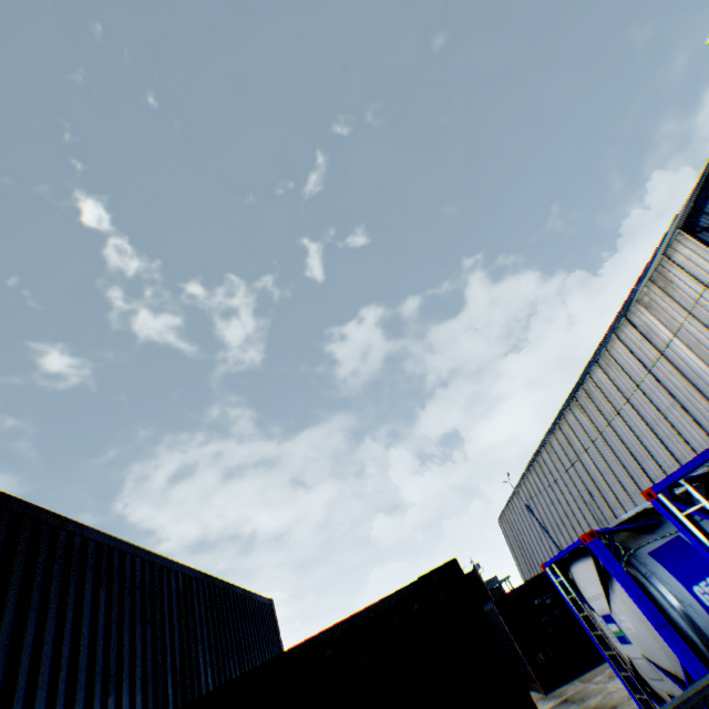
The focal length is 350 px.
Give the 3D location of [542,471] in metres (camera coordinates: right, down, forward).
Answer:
(18.80, 11.70, 35.50)

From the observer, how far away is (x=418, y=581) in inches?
80.7

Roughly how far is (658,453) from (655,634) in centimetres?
1960

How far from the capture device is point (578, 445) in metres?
28.5

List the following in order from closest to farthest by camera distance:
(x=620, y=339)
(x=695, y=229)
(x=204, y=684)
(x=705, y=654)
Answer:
(x=705, y=654), (x=204, y=684), (x=695, y=229), (x=620, y=339)

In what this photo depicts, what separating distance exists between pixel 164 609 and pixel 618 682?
1224cm

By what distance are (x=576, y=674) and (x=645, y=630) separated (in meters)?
10.0

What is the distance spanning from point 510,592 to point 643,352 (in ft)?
50.1

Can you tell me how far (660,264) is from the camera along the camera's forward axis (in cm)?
1806

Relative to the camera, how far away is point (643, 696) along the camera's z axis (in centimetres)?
674

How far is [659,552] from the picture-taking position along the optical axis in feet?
20.9

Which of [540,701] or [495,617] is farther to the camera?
[495,617]

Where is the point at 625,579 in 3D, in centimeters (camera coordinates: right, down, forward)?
(464, 386, 607)

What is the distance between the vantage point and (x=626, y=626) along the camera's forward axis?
21.1 ft

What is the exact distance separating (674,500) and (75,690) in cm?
772

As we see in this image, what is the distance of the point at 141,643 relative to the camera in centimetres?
557

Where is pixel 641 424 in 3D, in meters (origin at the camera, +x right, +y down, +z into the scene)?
(17.47, 4.28, 21.55)

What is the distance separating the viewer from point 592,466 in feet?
89.8

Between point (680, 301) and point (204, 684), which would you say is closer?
point (204, 684)

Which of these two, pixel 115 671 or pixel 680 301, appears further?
pixel 680 301

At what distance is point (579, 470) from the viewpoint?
29062 millimetres

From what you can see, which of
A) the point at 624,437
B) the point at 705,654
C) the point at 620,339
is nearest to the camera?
the point at 705,654

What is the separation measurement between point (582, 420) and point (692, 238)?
50.5ft
